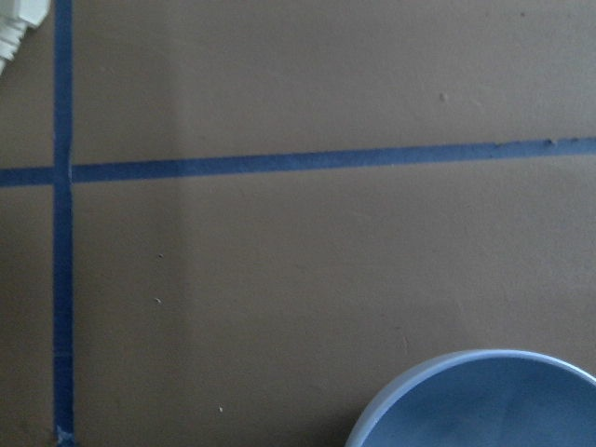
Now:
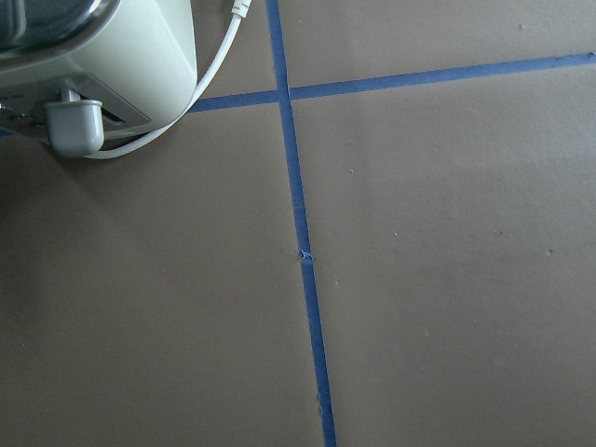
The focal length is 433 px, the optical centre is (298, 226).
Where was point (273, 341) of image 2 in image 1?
out of view
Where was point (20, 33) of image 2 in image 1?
out of view
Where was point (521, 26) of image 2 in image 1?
[440, 94]
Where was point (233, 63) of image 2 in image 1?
out of view
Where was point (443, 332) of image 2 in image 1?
out of view
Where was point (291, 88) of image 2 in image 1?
[74, 166]
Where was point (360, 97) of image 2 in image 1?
[185, 185]
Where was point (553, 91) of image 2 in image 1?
[489, 194]
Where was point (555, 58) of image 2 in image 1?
[492, 144]
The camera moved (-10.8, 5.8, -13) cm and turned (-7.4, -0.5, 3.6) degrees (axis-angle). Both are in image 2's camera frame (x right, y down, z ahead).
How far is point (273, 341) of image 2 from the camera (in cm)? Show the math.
In image 1: out of view, so can't triangulate
Depth by eye ~ 34.7 cm
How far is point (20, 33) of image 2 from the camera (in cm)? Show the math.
In image 1: out of view, so can't triangulate
Depth by eye ~ 17.1 cm
